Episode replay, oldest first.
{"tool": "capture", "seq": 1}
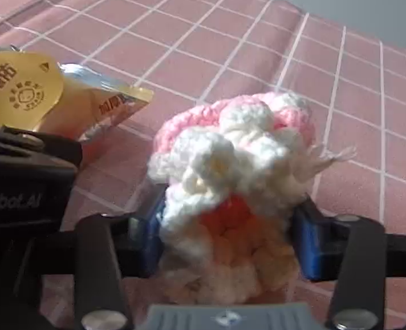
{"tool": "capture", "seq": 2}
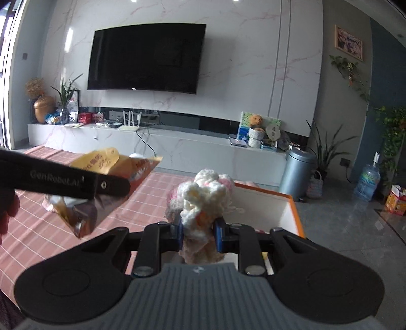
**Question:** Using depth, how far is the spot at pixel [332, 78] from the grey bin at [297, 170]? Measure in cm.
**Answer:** Around 108.6 cm

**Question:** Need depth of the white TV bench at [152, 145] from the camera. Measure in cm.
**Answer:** Around 161.9 cm

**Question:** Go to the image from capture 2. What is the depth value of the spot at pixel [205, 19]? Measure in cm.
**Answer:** Around 133.8 cm

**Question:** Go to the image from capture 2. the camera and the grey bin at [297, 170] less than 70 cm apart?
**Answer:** No

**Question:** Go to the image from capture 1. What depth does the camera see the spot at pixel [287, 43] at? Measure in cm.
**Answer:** Around 31.8 cm

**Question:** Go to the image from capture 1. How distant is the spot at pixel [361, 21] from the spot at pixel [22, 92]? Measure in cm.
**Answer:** Around 129.1 cm

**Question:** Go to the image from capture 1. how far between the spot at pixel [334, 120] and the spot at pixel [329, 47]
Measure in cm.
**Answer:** Around 10.4 cm

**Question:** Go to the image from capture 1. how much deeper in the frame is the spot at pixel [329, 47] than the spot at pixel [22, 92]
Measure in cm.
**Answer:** Around 17.0 cm

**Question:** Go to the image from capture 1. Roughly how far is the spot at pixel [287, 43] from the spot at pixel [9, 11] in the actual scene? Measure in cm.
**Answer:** Around 21.3 cm

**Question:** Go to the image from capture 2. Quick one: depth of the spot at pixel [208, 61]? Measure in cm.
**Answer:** Around 151.3 cm

